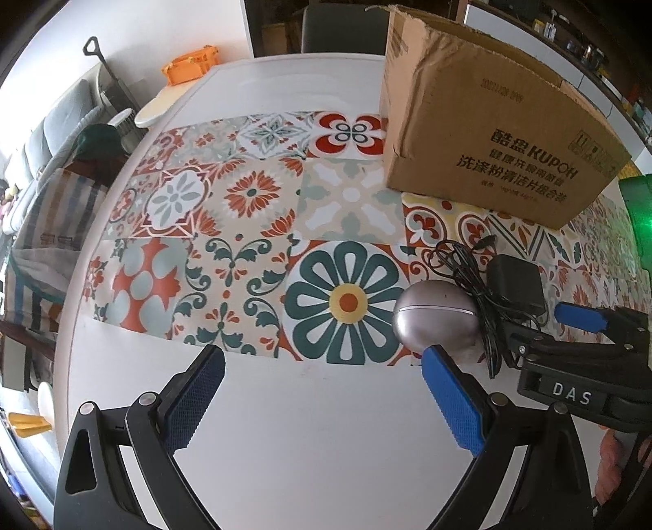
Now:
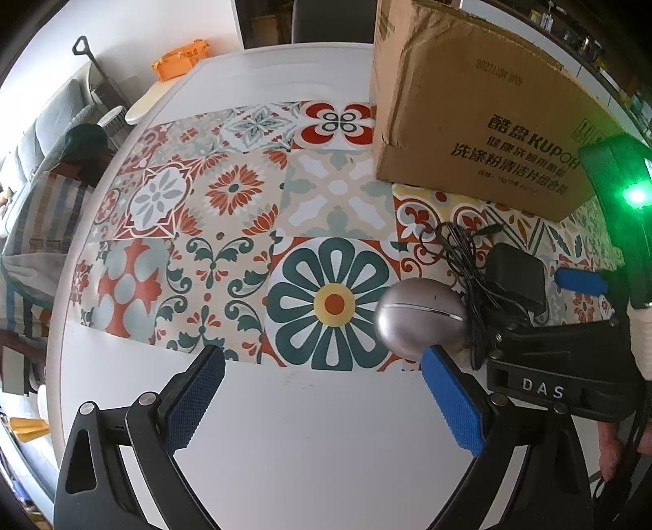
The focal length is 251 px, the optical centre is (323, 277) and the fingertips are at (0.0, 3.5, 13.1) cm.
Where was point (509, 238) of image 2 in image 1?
[510, 244]
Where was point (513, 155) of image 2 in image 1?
[514, 166]
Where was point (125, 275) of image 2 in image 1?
[142, 272]
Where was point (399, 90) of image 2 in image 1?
[411, 106]
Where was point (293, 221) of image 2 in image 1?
[309, 225]
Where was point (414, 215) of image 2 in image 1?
[422, 221]
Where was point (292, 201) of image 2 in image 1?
[308, 206]
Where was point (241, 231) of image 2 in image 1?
[260, 233]
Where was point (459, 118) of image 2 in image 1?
[464, 133]
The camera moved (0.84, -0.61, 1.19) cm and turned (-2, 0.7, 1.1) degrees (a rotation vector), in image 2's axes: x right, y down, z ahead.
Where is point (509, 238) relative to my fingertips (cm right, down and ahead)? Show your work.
Match in image 1: (510, 244)
Lens distortion: too large to triangulate
Estimated depth ≈ 18.0 cm
Right of the camera ≈ 16.9 cm
Down from the camera ≈ -3.5 cm
Offset = (right, down, depth) − fingertips = (16.9, -3.5, 18.0) − (0.0, 3.5, 13.1) = (16.9, -7.0, 4.9) cm
Would the fingertips close on that exact spot? no
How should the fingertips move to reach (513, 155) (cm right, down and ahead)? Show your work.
Match in image 1: (514, 166)
Lens distortion: too large to triangulate
Estimated depth ≈ 13.0 cm
Right of the camera ≈ 14.2 cm
Down from the camera ≈ -9.1 cm
Offset = (right, down, depth) − fingertips = (14.2, -9.1, 13.0) − (0.0, 3.5, 13.1) = (14.2, -12.6, -0.1) cm
Would the fingertips close on that exact spot? no
